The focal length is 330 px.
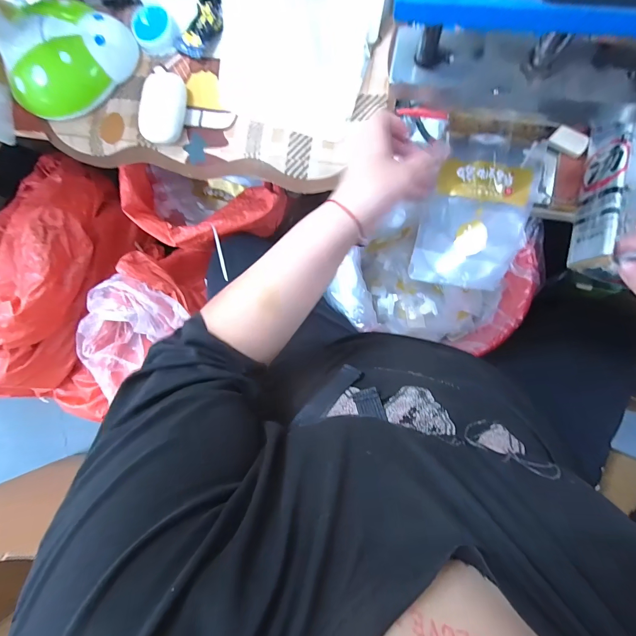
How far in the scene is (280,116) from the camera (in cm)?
45.0

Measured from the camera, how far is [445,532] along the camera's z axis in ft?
0.648

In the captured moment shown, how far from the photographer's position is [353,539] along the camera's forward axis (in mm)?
182

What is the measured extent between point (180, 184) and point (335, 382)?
0.502 meters

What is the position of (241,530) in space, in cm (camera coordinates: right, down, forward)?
(-3.9, 11.0, 17.1)

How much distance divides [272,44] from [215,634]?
1.891ft

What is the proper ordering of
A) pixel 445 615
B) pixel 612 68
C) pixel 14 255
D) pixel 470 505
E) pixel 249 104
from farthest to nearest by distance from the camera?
pixel 14 255 > pixel 249 104 > pixel 612 68 > pixel 470 505 > pixel 445 615

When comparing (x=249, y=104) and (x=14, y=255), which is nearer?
(x=249, y=104)

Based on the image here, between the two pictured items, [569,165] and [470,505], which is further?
[569,165]

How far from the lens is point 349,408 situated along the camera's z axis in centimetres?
33.3

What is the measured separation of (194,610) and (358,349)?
0.390 m

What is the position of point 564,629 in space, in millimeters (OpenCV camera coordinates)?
(122, 155, 164)

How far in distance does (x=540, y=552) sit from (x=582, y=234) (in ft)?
1.097

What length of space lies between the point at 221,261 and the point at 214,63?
270 millimetres

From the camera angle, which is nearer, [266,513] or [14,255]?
[266,513]

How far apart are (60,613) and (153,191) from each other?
64.7cm

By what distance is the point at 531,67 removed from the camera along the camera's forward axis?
263 mm

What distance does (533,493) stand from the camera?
22.8cm

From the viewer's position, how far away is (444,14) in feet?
0.666

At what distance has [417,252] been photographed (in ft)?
1.195

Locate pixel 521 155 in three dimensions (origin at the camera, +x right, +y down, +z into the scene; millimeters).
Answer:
(227, -181, 368)

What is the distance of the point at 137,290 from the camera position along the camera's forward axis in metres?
0.567

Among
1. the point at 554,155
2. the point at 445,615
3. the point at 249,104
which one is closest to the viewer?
the point at 445,615
